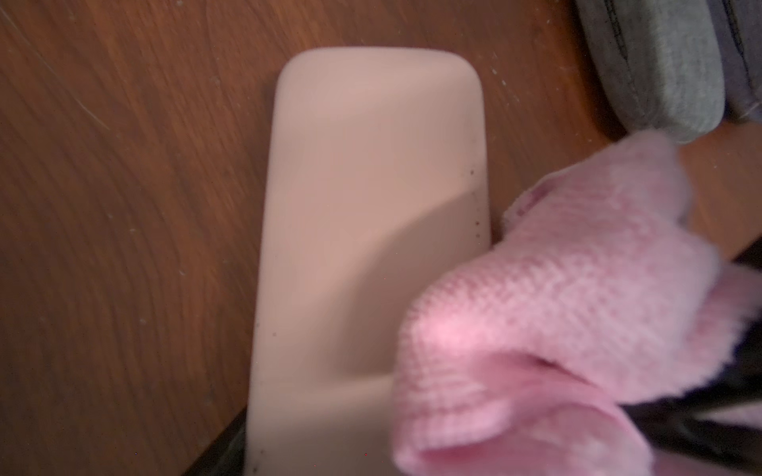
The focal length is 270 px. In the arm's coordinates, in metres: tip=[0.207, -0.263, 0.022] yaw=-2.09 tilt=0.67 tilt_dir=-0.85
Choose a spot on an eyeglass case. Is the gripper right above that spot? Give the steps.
Eyeglass case: at (371, 198)
Going straight down, the gripper lands at: (369, 378)
Offset right in the picture ≈ -0.007 m
Offset up in the picture ≈ 0.061 m
Picture right, in the arm's axes = (cos(yaw), sin(yaw)) = (cos(-2.09), sin(-2.09)) = (-0.496, -0.868)
Picture up, in the arm's axes = (-sin(yaw), cos(yaw)) = (0.868, -0.496)
Move = offset right × picture right + offset up × picture up = -0.007 × (-0.496, -0.868) + 0.061 × (0.868, -0.496) = (0.056, -0.024) m
New position = tip + move = (0.207, -0.263) + (0.056, -0.024) = (0.263, -0.287) m
Length of the move = √(0.056² + (-0.024)²) = 0.061 m
Lined up (within 0.02 m)? 0.061 ≥ 0.02, so no
